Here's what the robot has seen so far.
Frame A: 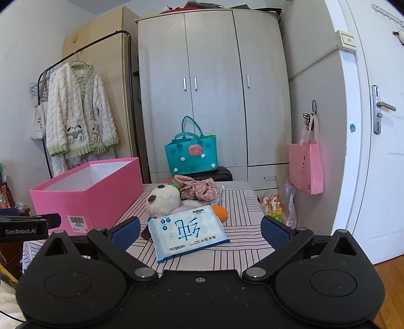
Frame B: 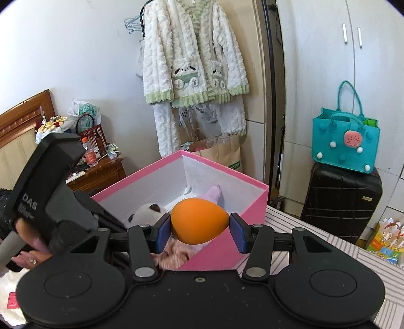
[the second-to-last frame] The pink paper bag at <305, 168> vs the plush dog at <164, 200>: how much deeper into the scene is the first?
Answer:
Roughly 51.8 cm.
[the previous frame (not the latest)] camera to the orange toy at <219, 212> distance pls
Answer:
Roughly 37.5 cm.
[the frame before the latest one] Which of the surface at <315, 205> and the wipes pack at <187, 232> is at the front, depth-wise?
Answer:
The wipes pack at <187, 232>.
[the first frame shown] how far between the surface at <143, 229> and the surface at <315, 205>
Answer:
Roughly 95.3 cm.
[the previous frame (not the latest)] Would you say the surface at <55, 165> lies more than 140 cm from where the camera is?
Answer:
No.
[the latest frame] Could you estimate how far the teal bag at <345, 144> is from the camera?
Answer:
Roughly 55.2 cm.
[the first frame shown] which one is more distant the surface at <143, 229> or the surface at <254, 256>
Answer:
The surface at <143, 229>.
